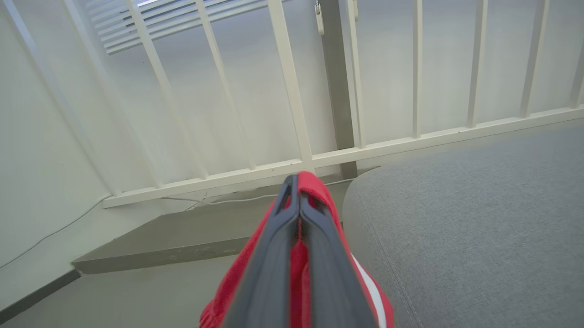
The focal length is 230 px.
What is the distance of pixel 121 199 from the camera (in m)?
0.86

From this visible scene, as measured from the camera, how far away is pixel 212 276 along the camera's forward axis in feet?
2.43

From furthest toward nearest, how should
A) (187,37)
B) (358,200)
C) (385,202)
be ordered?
(187,37), (358,200), (385,202)

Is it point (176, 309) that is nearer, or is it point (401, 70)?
point (176, 309)

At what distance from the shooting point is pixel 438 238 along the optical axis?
0.29 metres

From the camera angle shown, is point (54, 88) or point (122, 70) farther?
point (122, 70)

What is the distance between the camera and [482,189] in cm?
32.9

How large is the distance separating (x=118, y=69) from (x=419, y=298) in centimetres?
115.4

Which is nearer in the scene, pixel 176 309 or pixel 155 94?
pixel 176 309

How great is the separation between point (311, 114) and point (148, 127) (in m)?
0.71

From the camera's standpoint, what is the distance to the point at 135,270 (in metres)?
0.84

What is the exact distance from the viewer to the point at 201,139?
1027 mm

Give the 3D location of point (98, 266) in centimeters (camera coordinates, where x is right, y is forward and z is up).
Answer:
(-76.2, 84.4, -40.8)

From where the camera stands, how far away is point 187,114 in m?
0.98

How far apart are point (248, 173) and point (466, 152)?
24.79 inches

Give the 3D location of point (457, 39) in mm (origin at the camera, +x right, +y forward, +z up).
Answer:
(620, 809, 462)

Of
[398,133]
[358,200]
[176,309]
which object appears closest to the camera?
[358,200]

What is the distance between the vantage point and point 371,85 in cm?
90.3

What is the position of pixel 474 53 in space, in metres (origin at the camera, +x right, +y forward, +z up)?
(0.558, 0.660, 0.336)

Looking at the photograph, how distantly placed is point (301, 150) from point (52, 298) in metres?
1.10

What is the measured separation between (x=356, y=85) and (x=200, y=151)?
29.36 inches

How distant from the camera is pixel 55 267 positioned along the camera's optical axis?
2.644 feet

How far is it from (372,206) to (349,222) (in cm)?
7.2
